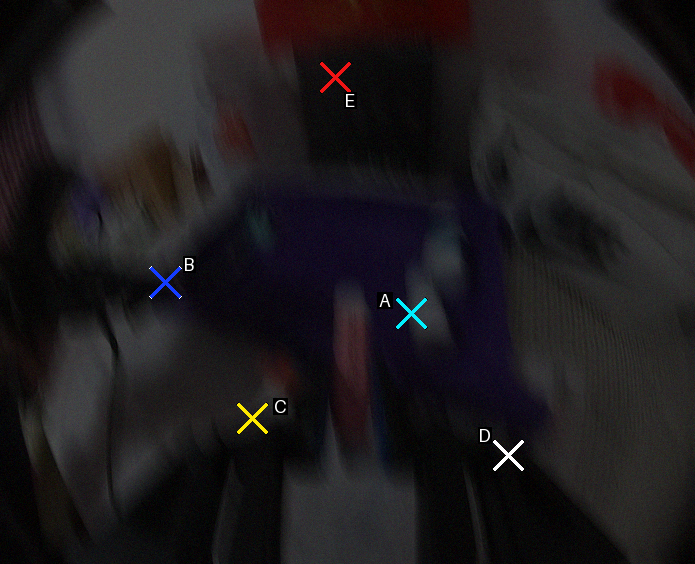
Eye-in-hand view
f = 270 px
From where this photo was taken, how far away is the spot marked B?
Roughly 18.6 cm from the viewpoint.
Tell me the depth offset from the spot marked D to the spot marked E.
Roughly 23.6 cm.
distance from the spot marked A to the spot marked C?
Estimated: 14.7 cm.
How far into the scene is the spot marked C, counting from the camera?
Looks like 17.7 cm.
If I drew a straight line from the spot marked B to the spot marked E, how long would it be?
Roughly 34.9 cm.
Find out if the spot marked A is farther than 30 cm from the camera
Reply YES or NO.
NO
